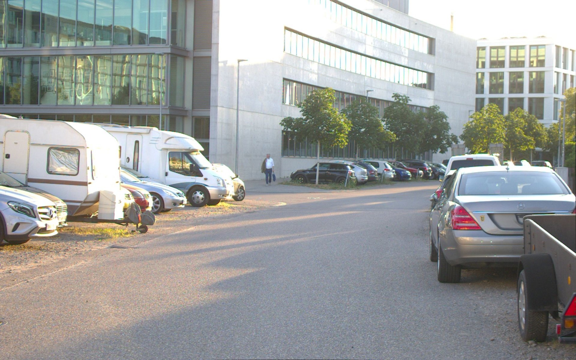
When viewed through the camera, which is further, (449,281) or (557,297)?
(449,281)

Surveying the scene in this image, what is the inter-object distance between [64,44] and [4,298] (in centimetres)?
5143

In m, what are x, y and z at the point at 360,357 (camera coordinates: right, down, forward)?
(0.60, 1.45, 8.27)

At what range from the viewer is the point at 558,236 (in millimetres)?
10449

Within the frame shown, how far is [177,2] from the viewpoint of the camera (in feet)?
193

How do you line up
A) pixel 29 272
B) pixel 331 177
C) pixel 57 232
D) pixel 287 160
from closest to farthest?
pixel 29 272 → pixel 57 232 → pixel 331 177 → pixel 287 160

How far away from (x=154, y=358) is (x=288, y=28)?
60654 millimetres

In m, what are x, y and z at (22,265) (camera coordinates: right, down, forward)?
(-3.88, 1.31, 15.13)

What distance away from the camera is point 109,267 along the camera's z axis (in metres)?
15.3

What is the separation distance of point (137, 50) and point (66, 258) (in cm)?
4424

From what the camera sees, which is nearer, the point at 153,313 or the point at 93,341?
the point at 93,341

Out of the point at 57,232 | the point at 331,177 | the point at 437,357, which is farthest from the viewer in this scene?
the point at 331,177

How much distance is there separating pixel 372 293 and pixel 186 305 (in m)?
2.31

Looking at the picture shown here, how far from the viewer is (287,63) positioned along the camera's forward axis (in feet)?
223

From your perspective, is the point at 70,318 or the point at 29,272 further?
the point at 29,272

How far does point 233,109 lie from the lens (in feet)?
192

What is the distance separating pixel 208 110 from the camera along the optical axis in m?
60.5

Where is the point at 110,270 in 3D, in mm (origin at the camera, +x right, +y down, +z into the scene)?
(-2545, 1359, 14919)

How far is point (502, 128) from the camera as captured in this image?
5475 cm

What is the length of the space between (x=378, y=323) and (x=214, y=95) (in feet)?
168

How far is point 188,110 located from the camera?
59.9 metres

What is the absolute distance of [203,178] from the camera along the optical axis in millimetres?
35725

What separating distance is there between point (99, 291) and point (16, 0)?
5399cm
